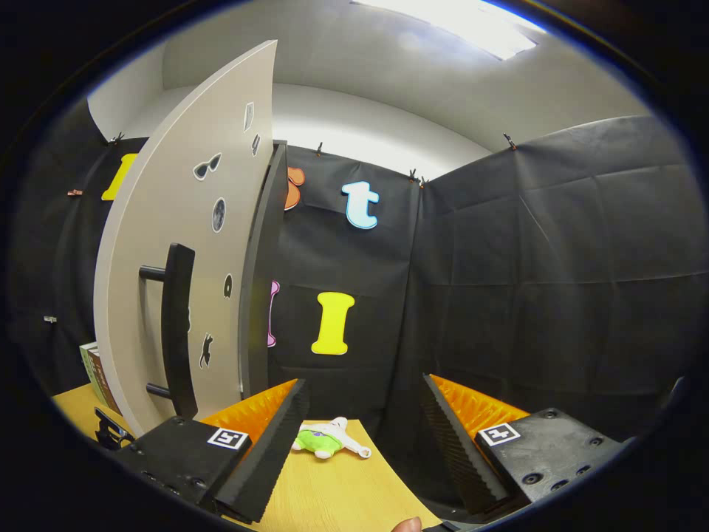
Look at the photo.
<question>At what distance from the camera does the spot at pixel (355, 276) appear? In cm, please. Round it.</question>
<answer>~104 cm</answer>
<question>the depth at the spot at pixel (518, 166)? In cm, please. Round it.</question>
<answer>~67 cm</answer>
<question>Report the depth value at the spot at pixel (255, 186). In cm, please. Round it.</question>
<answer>~40 cm</answer>
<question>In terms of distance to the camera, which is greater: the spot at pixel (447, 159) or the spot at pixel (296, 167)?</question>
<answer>The spot at pixel (447, 159)</answer>
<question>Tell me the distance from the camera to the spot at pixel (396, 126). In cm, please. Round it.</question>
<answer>~141 cm</answer>
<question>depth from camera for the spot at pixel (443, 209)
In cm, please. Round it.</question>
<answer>~103 cm</answer>
